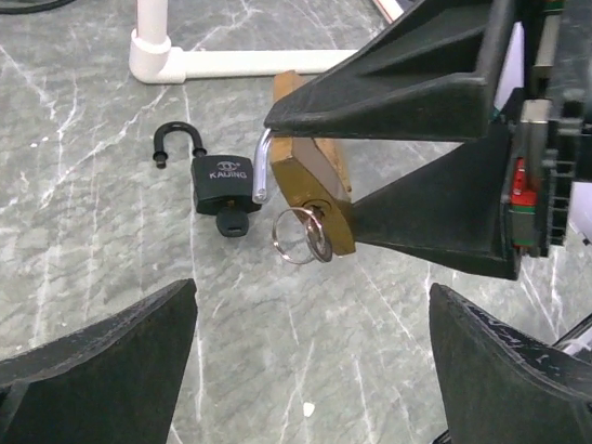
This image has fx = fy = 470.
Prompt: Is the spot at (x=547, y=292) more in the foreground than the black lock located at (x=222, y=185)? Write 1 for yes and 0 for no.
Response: 0

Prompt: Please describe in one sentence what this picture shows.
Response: A black robotic gripper holds a brass-coloured padlock with a key and ring in it, above a grey veined surface on which an open black padlock lies near white tubing.

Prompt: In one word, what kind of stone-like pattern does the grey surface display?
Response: Marbled

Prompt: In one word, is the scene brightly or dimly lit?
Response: Brightly

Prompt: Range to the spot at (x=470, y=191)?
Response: 0.203m.

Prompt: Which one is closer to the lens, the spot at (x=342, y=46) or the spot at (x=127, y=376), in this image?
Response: The spot at (x=127, y=376).

